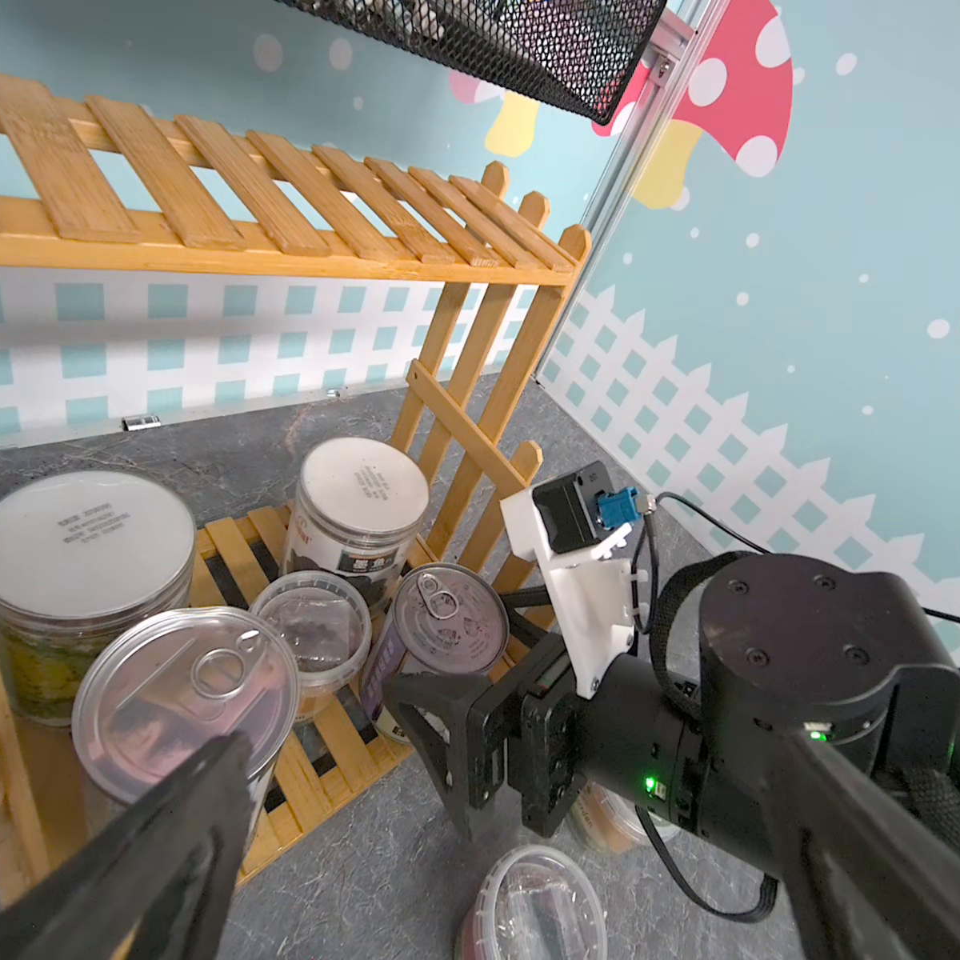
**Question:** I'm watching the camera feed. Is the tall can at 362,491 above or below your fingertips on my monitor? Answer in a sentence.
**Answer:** The tall can at 362,491 appears above the fingertips in the shot.

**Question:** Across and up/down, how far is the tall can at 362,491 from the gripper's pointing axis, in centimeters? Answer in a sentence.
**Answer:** It's 8.9 cm left and 8.2 cm down in the gripper's frame.

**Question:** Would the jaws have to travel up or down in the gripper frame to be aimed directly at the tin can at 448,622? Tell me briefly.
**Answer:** You'd move down.

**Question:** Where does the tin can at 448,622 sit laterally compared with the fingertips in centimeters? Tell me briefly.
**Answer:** Estimate: 3.2 cm left.

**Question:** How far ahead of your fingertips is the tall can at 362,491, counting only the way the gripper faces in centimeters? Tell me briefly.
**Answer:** Around 23.9 cm to go.

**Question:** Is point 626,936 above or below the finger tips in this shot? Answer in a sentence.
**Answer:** Point 626,936 appears below the finger tips in the shot.

